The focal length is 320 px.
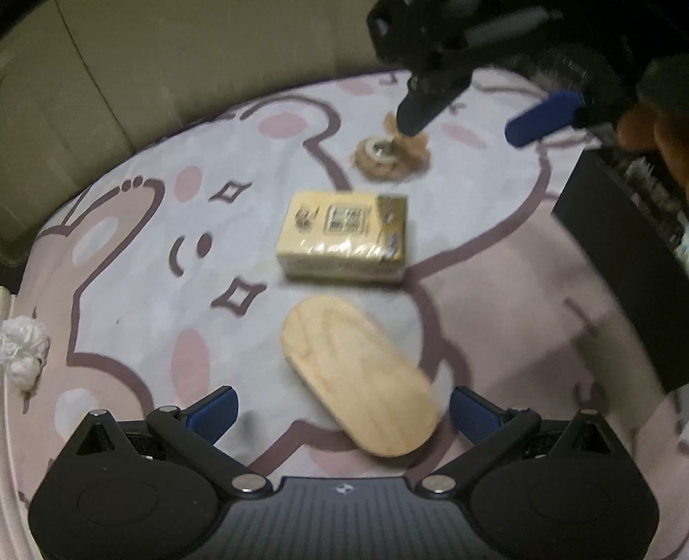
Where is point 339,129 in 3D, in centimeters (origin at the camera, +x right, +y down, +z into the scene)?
(-0.3, -16.9, 26.0)

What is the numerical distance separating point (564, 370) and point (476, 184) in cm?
15.5

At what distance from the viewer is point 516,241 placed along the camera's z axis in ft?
0.656

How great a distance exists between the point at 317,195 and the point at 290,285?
2.33 inches

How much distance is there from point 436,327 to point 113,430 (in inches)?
6.40

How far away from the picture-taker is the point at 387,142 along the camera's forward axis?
0.706 feet

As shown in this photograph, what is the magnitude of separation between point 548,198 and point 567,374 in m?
0.151

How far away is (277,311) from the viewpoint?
18.7 cm

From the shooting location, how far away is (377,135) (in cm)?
25.6

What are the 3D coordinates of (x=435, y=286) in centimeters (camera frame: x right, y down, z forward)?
(5.6, -1.6, 18.8)

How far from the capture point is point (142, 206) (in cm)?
24.3

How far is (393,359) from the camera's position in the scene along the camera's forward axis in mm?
147

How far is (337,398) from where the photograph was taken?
0.462ft

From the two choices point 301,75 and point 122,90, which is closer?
point 122,90

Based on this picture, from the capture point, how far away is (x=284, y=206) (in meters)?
0.223

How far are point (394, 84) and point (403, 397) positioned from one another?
33.4cm

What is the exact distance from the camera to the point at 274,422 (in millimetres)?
160

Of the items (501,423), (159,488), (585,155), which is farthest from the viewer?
(585,155)

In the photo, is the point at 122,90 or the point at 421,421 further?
the point at 122,90

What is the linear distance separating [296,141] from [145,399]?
23.8 cm

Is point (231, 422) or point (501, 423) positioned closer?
point (501, 423)

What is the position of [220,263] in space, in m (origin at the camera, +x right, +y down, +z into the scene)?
(-0.084, -0.034, 0.206)

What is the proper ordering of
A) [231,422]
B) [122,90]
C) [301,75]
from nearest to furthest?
1. [231,422]
2. [122,90]
3. [301,75]
